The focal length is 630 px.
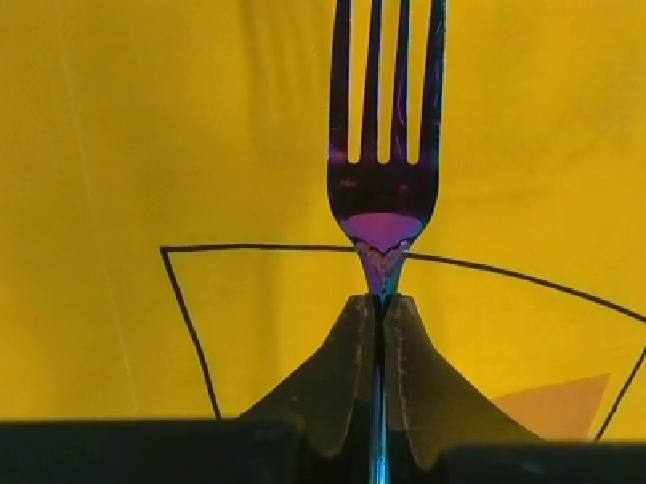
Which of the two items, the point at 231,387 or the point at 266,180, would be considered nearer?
the point at 266,180

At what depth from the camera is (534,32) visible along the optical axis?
0.179 metres

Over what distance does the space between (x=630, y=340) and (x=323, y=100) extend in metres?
0.137

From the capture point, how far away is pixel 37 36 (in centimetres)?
17.2

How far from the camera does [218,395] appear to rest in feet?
0.684

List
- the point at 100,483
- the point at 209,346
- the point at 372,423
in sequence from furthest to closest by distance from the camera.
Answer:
the point at 209,346 → the point at 372,423 → the point at 100,483

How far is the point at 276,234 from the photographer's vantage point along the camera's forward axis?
0.632 ft

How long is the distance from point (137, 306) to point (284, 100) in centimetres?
7.8

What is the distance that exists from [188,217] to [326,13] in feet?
0.233

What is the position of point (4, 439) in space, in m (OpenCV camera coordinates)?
(-0.017, 0.011, 0.036)

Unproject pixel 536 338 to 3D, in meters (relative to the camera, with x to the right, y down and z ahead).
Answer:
(0.074, 0.033, 0.211)

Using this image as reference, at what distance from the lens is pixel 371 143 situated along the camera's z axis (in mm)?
143

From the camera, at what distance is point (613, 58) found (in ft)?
0.599

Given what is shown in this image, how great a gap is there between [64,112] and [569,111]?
0.148 m

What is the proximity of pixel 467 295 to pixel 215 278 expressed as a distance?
0.265 ft

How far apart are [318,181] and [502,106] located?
0.060 metres

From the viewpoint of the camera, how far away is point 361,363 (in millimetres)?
101

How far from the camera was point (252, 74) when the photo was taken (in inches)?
7.01

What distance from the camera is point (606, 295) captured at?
0.680 feet

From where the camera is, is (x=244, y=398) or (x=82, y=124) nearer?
(x=82, y=124)

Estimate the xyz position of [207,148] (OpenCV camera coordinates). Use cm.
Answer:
(-3.3, -2.7, 18.4)

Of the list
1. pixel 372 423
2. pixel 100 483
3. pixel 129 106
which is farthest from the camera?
pixel 129 106

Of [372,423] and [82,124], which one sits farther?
[82,124]
